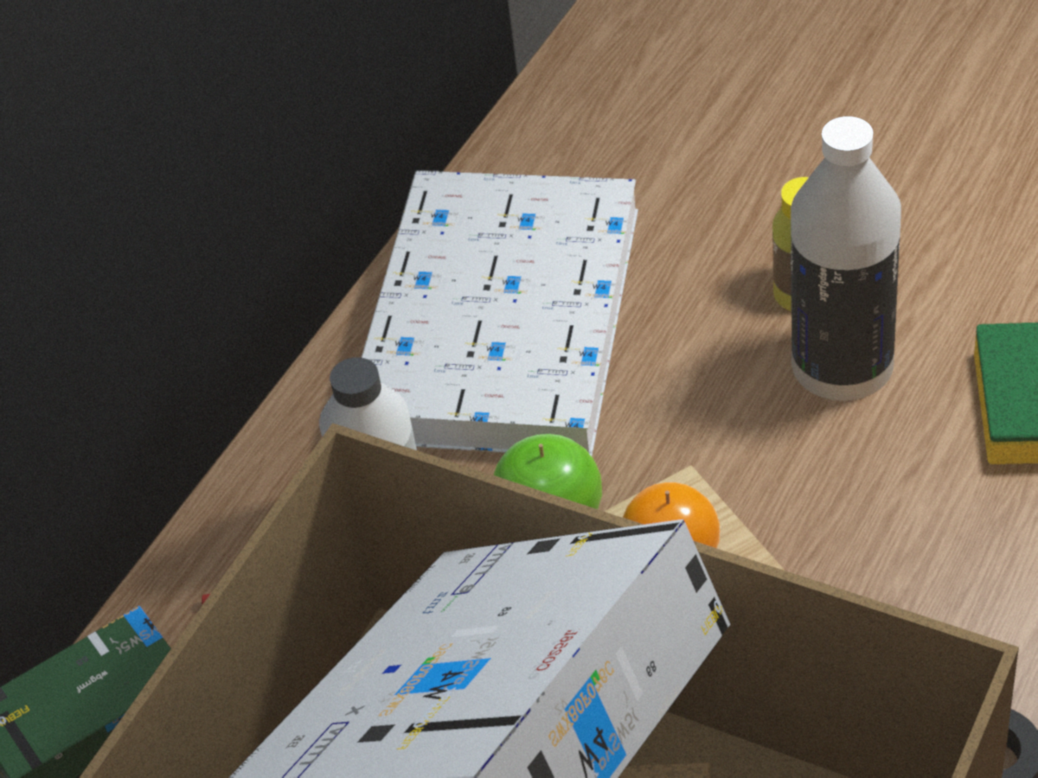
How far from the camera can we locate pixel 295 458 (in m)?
1.421

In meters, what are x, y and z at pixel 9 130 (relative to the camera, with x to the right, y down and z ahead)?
(-0.367, -0.186, 1.527)

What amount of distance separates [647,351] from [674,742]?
0.318 m

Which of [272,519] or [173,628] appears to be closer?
[272,519]

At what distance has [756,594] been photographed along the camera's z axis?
3.683 ft

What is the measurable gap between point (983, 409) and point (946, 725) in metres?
0.308

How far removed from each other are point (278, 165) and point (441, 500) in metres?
0.741

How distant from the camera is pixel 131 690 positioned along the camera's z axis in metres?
1.215

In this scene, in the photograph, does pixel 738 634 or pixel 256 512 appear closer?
pixel 738 634

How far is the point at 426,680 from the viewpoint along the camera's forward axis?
1.033m

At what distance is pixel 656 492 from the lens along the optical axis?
1.298 meters

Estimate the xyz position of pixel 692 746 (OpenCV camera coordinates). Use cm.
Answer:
(10.1, 20.8, 123.4)

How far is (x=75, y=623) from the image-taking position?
1.799 m

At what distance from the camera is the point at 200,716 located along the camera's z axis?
3.767 ft

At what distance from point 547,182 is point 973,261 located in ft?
1.009

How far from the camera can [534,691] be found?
38.33 inches
